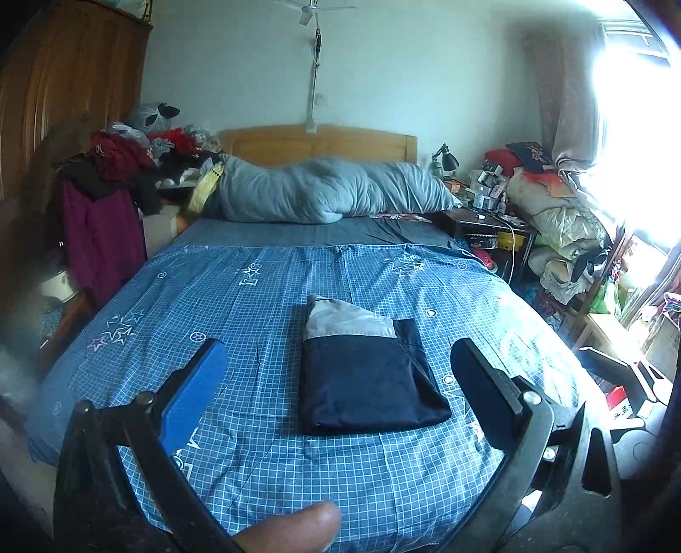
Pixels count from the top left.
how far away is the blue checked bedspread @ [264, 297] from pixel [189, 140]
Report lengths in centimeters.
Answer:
140 centimeters.
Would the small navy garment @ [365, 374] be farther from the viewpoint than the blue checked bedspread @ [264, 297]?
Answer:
No.
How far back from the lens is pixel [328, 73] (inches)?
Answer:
57 inches.
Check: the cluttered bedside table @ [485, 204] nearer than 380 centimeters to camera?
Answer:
Yes.
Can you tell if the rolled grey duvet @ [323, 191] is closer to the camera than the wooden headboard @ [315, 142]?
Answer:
Yes.
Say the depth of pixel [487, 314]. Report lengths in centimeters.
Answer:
67 centimeters.
